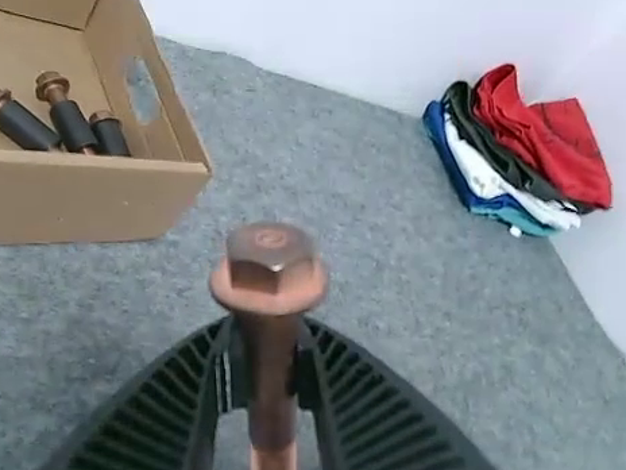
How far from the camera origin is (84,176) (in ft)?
0.830

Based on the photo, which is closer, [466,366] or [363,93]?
[466,366]

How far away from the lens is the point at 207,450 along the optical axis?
10.0 cm

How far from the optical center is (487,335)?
0.458m

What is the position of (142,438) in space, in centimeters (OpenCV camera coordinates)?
(-2.5, 3.0, 9.1)

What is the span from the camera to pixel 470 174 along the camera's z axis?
56.6cm

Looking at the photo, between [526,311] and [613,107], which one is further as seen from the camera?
[613,107]

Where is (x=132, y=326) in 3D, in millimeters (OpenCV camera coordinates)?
(-78, 39, 263)

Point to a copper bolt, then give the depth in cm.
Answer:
(267, 336), 11.5 cm

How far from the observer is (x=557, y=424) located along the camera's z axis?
18.64 inches

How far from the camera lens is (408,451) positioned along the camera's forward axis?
0.089m

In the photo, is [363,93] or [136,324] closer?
[136,324]

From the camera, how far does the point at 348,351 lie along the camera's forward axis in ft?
0.376

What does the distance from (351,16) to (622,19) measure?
1.059ft

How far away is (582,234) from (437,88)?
0.223 meters

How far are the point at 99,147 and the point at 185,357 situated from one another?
21.6 centimetres

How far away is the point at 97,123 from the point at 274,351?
0.232 m

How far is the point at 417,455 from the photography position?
89 millimetres
